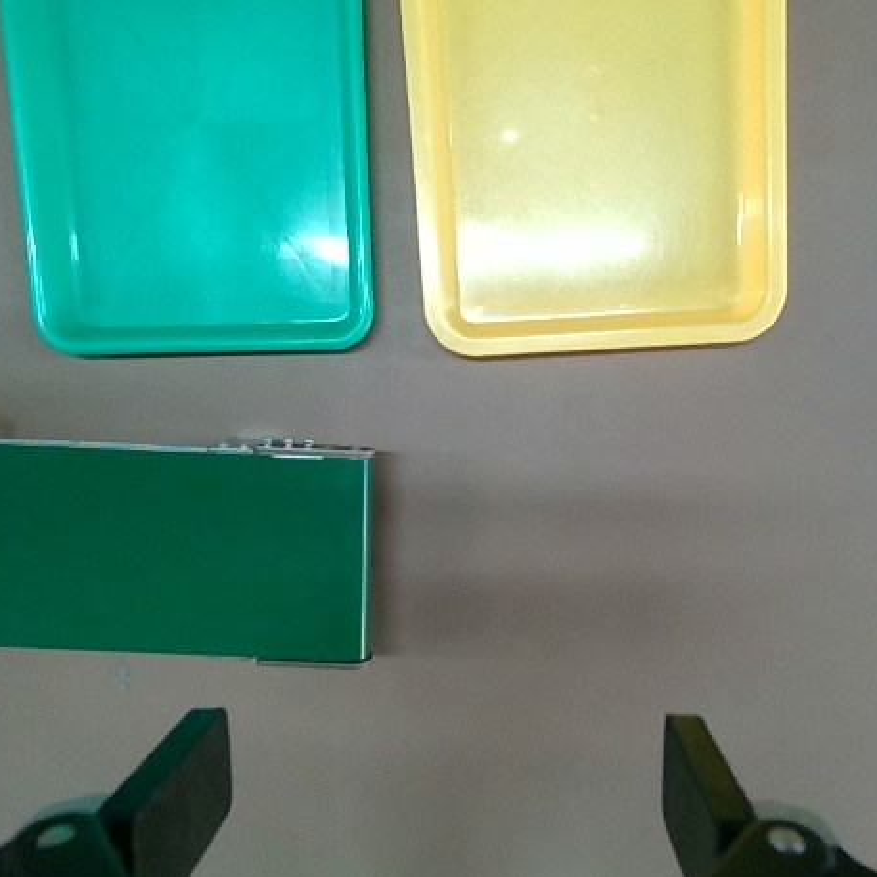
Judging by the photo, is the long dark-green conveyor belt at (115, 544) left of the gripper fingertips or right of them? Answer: left
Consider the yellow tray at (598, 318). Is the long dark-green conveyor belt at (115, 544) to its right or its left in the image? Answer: left
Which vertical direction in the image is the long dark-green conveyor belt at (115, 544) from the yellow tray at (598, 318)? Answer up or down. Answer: down
